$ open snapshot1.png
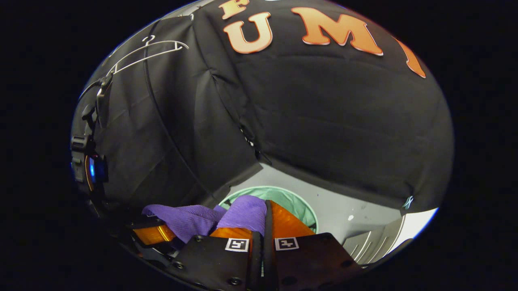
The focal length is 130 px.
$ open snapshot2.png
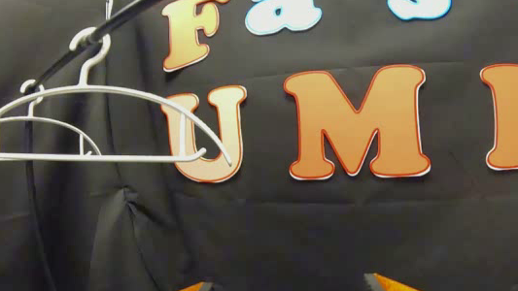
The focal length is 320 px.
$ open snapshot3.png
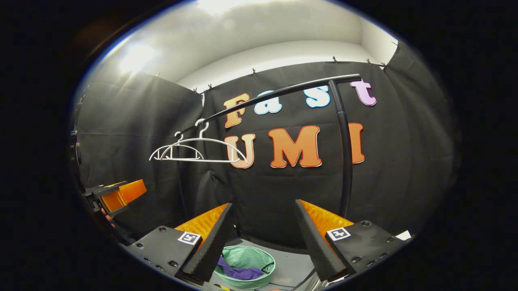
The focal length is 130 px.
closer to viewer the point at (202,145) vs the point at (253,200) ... The point at (253,200).
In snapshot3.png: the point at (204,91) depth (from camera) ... 142.6 centimeters.
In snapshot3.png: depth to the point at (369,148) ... 67.1 centimeters.
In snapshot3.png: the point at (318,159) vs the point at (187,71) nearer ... The point at (318,159).
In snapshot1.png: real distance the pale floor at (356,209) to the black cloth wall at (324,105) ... 84.3 centimeters.
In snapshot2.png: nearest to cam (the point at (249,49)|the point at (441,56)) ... The point at (441,56).
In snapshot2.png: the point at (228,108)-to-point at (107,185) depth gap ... 18.2 centimeters.
